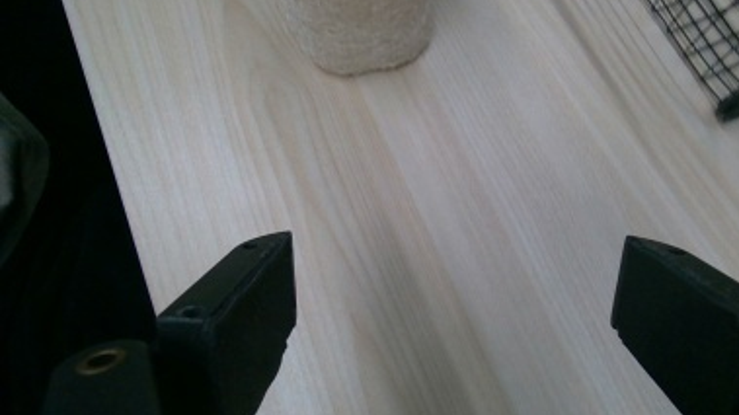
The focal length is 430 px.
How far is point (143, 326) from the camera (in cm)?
25.1
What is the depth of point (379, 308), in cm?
16.0
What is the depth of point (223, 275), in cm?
7.6
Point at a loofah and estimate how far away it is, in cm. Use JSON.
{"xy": [363, 30], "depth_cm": 16.1}
